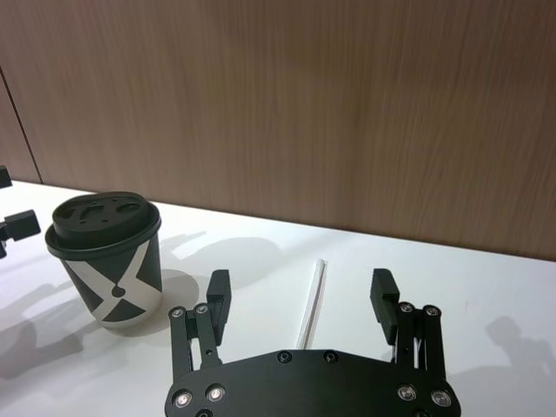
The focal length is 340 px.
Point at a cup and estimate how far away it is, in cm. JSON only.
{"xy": [102, 238], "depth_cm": 25.6}
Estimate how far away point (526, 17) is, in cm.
28.9
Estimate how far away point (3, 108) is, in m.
0.551
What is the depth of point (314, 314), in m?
0.320
